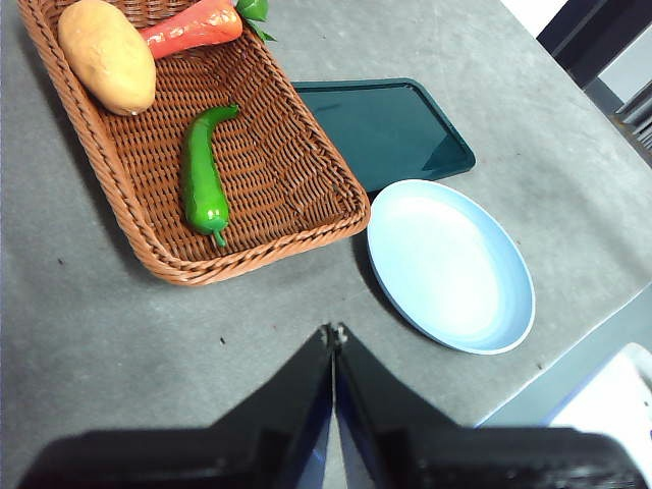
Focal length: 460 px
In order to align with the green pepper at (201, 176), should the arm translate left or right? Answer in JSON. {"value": "left"}
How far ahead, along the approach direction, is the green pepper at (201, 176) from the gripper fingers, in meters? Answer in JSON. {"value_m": 0.239}
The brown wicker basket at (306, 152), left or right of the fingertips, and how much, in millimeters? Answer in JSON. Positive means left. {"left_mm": 25}
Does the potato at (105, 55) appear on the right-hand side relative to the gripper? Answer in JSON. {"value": false}
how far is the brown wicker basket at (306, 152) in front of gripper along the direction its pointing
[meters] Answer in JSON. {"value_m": 0.308}
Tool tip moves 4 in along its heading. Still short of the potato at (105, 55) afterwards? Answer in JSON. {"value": true}
